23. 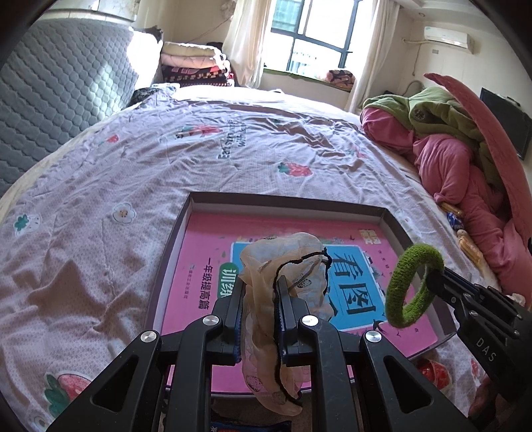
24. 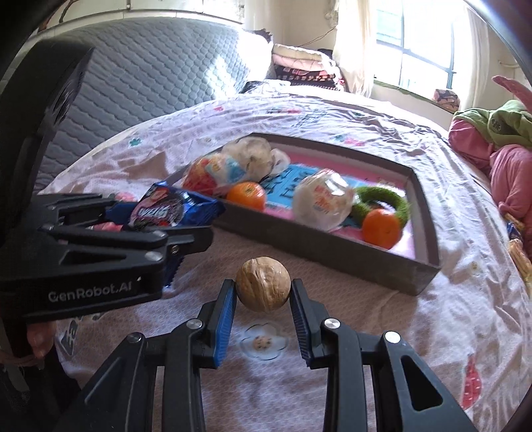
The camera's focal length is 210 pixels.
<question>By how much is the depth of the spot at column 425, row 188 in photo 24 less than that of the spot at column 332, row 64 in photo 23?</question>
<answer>86.6 inches</answer>
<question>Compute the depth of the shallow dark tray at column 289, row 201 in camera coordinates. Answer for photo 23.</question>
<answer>10.8 inches</answer>
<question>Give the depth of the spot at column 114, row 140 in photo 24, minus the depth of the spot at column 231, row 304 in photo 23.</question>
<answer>15.1 inches</answer>
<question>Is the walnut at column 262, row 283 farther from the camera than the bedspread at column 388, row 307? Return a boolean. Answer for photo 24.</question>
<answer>False</answer>
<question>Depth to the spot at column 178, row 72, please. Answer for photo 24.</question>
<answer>26.2 inches</answer>
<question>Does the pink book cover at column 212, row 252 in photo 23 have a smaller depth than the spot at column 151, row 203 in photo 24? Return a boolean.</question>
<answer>False</answer>
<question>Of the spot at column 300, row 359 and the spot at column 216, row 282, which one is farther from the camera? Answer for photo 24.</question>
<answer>The spot at column 216, row 282</answer>
